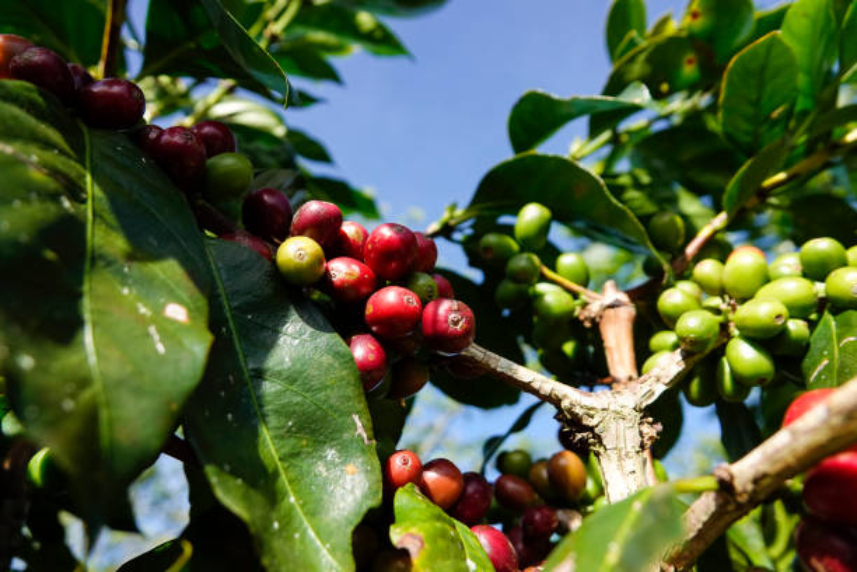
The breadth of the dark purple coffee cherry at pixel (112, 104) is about 1.3 cm.
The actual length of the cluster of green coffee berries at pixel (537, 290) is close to 5.8 cm.
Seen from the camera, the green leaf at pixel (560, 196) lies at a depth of 31.3 cm.
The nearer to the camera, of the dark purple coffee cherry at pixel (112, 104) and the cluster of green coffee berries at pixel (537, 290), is the dark purple coffee cherry.
